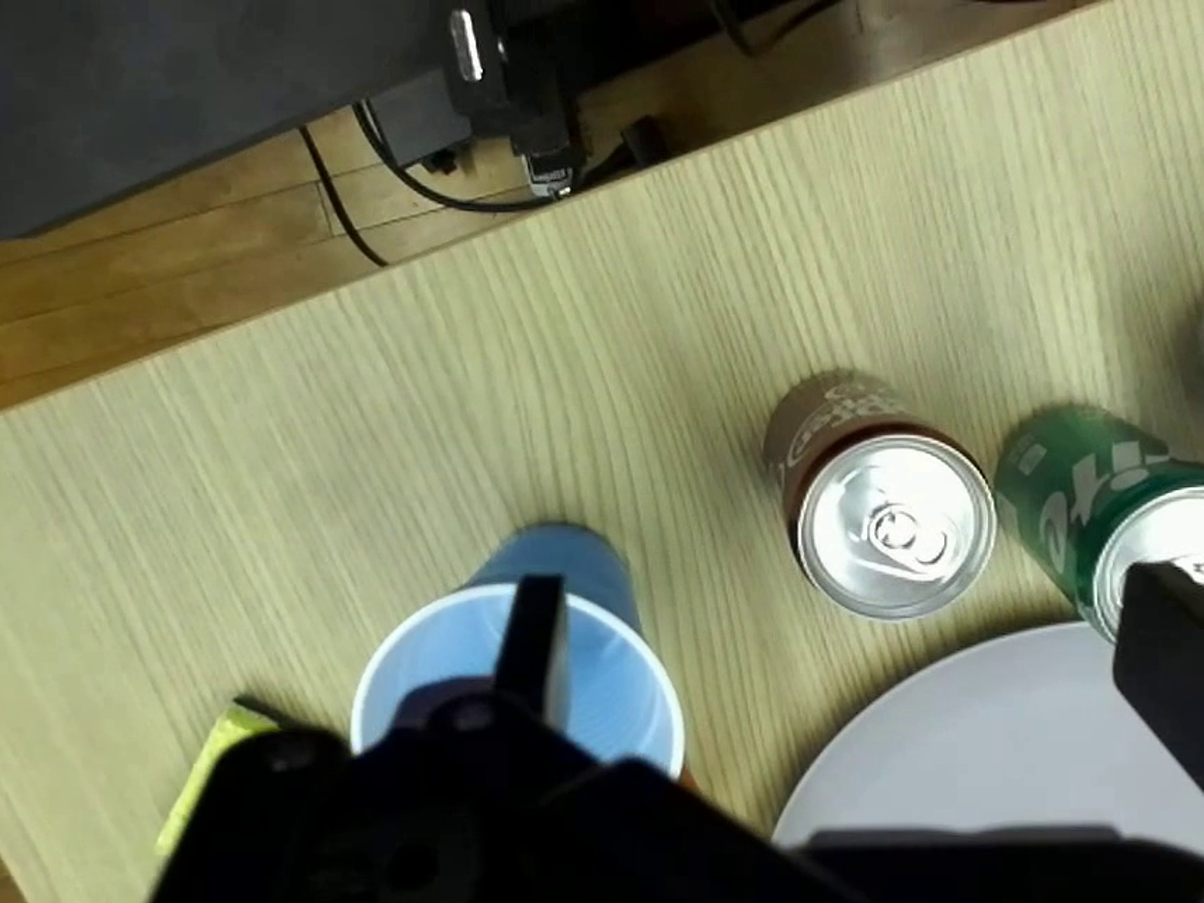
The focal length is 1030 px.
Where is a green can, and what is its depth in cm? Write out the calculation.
Pixel: (1057, 483)
Endpoints: (1091, 627), (1182, 458)
Size in the image = √((1182 - 1091)² + (627 - 458)²) = 192 px
Real size ≈ 5.5 cm
Distance from the camera = focal length × real size / size in the image = 1030 × 5.5 / 192 = 29.5 cm
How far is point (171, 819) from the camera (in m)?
0.422
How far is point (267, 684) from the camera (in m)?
0.418
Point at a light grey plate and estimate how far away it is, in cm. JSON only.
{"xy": [992, 745], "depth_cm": 40.9}
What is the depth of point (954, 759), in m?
0.411
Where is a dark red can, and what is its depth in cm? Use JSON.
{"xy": [894, 527], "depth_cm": 27.6}
